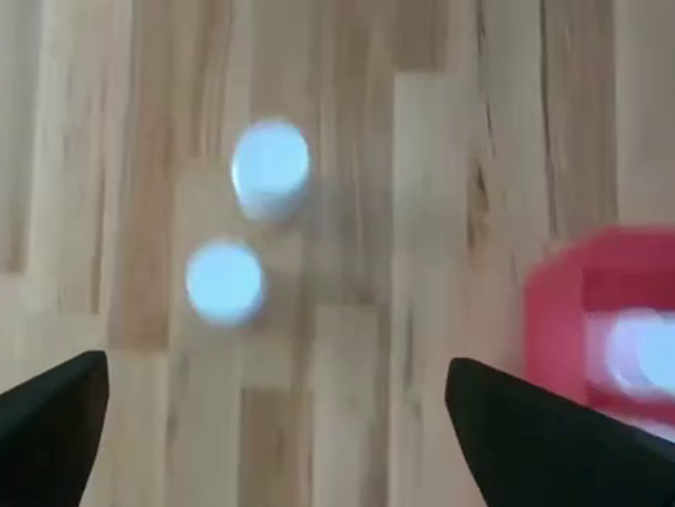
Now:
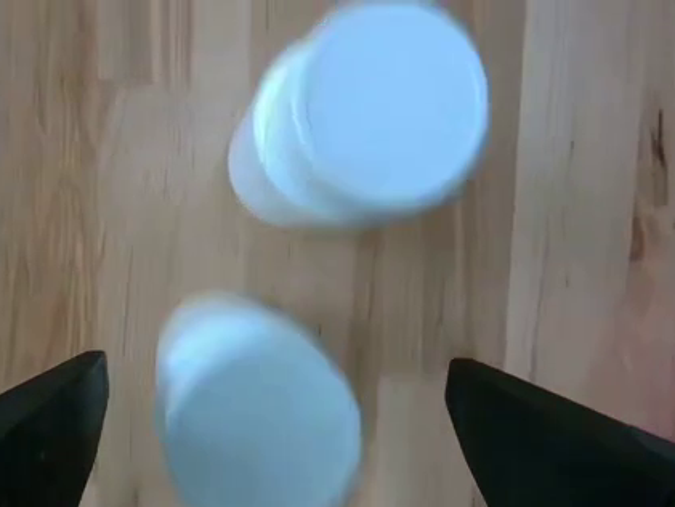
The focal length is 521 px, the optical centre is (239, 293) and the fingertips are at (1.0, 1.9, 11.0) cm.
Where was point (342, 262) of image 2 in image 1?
[296, 245]
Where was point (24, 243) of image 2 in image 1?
[140, 236]
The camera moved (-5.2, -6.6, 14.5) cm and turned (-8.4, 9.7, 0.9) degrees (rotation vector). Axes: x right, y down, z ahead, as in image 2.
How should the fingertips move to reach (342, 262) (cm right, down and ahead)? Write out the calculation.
Match in image 1: (296, 245)
Lens distortion: small
Corrected for the turn = (296, 245) rotated by (8.4, -9.7, -0.9) degrees = (206, 166)
Disparity in x = 206 - 342 = -136 px
Pixels from centre = 206 - 239 = -33 px
Depth = (focal length * move right - pixels from centre * move ahead) / disparity = (521 * (-5.2) - (-33) * 14.5) / (-136) = (-2709.2 - (-478.5)) / (-136) = -2230.7 / (-136) = 16.4 cm
Right of the camera = (x - centre x) * depth / focal length = (342 - 239) * 16.4 / 521 = 3.2 cm
Down from the camera = (y - centre y) * depth / focal length = (262 - 293) * 16.4 / 521 = -1.0 cm
From the fingertips = (right, down, depth) - fingertips = (3.2, -1.0, 16.4) - (1.0, 1.9, 11.0) = (2.2, -2.9, 5.4) cm
Between the fingers? no
